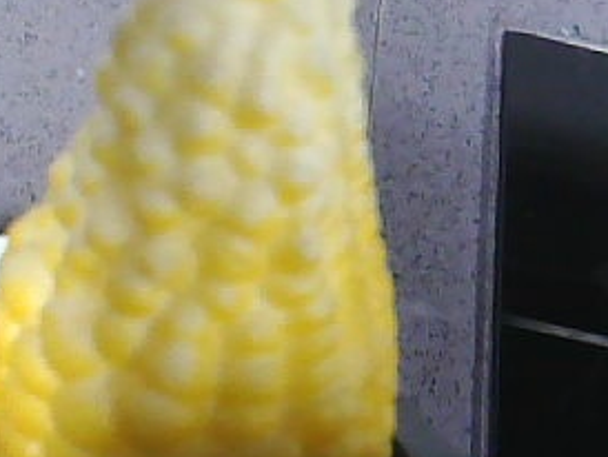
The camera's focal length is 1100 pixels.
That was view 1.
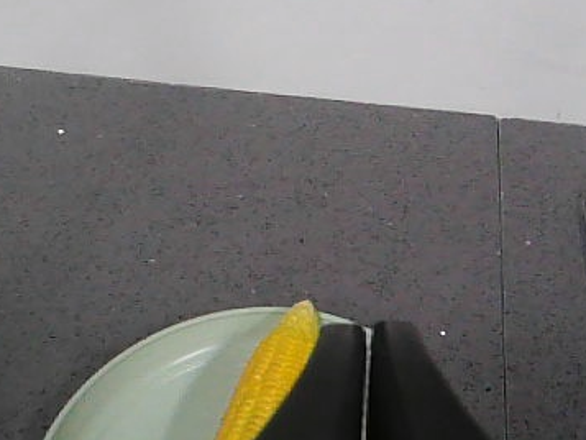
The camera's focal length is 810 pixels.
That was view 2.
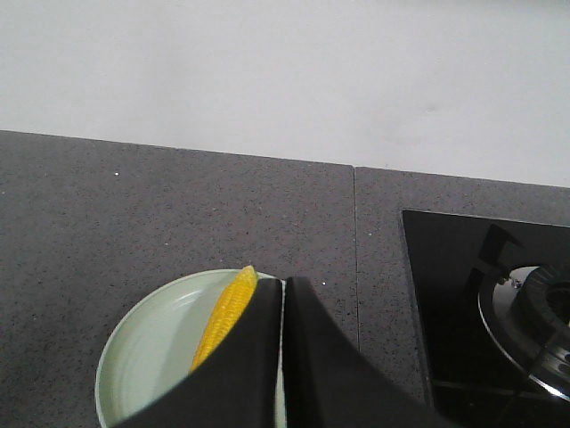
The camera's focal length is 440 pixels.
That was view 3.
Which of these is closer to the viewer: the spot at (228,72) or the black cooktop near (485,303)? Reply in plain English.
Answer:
The black cooktop near (485,303) is closer.
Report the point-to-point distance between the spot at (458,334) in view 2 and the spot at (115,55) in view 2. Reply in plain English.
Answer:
Estimated: 38.1 cm.
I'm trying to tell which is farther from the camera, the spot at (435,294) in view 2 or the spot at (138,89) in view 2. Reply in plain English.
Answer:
The spot at (138,89) in view 2 lies farther out.
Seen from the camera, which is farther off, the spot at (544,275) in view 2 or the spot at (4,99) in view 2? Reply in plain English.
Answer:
The spot at (4,99) in view 2 is more distant.
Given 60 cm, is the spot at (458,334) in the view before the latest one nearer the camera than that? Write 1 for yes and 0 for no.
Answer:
1
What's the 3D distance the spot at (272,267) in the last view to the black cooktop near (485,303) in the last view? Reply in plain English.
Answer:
Straight line: 21.9 cm.
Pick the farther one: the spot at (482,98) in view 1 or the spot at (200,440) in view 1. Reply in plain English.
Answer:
Looks like the spot at (482,98) in view 1.
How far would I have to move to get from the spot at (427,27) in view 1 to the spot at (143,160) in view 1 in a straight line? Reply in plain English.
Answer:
approx 45.4 cm
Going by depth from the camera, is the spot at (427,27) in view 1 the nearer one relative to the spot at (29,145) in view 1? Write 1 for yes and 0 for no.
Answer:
0
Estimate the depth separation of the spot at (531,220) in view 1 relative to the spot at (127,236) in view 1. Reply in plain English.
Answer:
Approximately 40.7 cm.
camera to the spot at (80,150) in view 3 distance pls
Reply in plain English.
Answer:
The spot at (80,150) in view 3 sits about 65.9 cm away.
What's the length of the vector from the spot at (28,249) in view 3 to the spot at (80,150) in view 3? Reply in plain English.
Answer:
Somewhere around 21.5 cm.
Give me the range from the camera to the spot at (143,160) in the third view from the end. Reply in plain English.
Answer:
It's roughly 8.5 cm from the lens.
